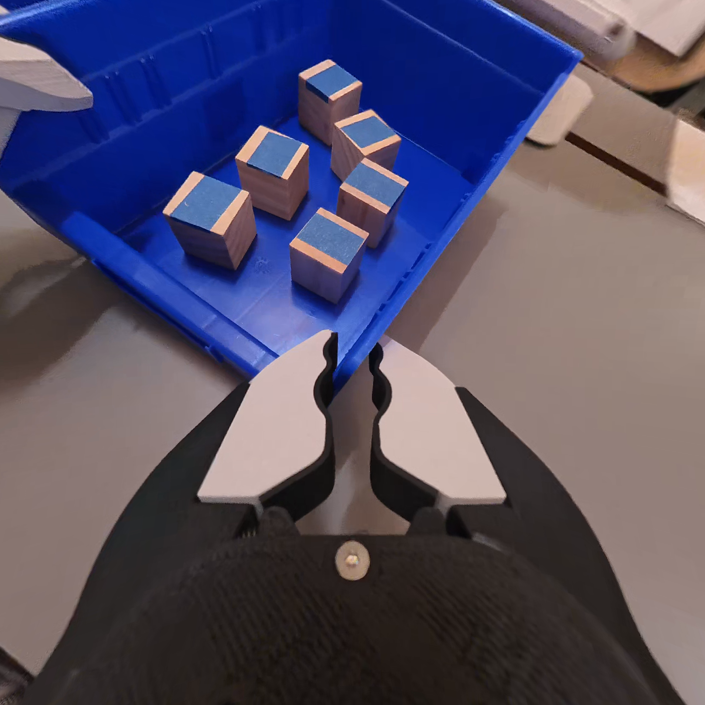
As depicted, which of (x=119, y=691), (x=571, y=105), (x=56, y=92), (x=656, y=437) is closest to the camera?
(x=119, y=691)

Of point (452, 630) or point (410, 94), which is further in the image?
point (410, 94)

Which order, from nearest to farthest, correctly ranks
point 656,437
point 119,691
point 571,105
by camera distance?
1. point 119,691
2. point 656,437
3. point 571,105

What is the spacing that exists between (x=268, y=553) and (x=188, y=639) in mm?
14

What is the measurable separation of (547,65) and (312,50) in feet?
0.62

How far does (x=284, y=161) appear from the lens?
20.7 centimetres

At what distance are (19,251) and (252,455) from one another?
0.26 m

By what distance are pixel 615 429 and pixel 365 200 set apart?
249 mm

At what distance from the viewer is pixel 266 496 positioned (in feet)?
0.21

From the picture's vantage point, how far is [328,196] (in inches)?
9.93

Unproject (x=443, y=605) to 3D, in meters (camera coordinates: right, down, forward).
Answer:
(0.014, 0.038, 0.045)

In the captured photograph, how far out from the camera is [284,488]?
6.5cm

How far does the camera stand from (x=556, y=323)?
0.817ft

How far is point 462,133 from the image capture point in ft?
0.86

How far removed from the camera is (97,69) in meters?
0.16

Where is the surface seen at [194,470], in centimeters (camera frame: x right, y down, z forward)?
(-3.7, 2.7, 6.9)

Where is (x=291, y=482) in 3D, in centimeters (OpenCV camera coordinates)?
(-1.4, 2.9, 6.6)

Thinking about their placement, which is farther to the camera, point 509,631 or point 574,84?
point 574,84

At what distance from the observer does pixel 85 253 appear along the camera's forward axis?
0.15 m

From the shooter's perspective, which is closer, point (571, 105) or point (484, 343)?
point (484, 343)

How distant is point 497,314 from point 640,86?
0.21 meters

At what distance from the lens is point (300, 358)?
108 mm

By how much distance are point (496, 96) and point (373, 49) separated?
11.5 centimetres
